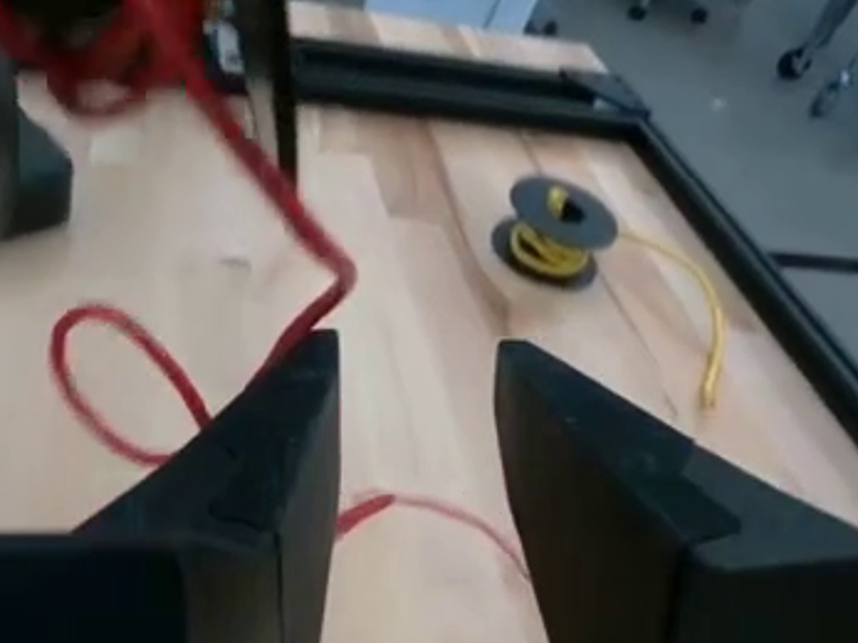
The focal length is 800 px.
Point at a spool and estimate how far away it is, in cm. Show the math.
Pixel: (560, 226)
Edge pixels: (534, 281), (576, 185)
Span in the image = sqrt((576 - 534)**2 + (281 - 185)**2) = 105 px
Actual span ~ 6.6 cm
Depth = focal length * actual span / span in the image = 800 * 6.6 / 105 = 50.3 cm
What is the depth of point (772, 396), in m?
0.438
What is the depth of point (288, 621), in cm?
6.6
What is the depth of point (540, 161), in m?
0.586
